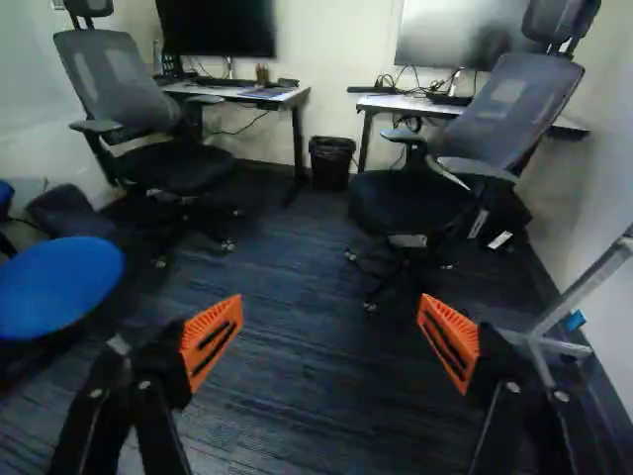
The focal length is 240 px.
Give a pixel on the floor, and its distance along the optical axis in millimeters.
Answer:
(308, 256), 1456 millimeters

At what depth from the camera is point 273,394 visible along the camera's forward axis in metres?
0.893

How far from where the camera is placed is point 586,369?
97.7 centimetres

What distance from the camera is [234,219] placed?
172.1 cm

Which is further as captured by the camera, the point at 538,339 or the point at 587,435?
the point at 538,339

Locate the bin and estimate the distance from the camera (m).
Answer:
(332, 164), 1.940 m

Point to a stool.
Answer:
[59,287]

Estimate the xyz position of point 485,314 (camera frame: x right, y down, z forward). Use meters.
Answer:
(0.813, 0.339, 1.193)

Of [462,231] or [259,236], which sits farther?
[259,236]

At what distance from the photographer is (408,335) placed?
108.8 cm

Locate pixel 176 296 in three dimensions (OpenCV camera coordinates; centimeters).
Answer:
(-76.1, 25.0, 120.5)

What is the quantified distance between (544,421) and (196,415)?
1.058 metres

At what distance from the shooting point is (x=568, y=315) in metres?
1.129

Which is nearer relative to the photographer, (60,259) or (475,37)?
(60,259)

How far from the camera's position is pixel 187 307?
1.159m

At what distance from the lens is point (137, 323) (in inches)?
42.83

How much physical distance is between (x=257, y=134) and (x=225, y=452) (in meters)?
2.225

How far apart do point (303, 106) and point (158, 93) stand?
1.042m

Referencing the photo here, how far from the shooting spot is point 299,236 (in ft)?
5.269

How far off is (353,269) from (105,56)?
5.171ft
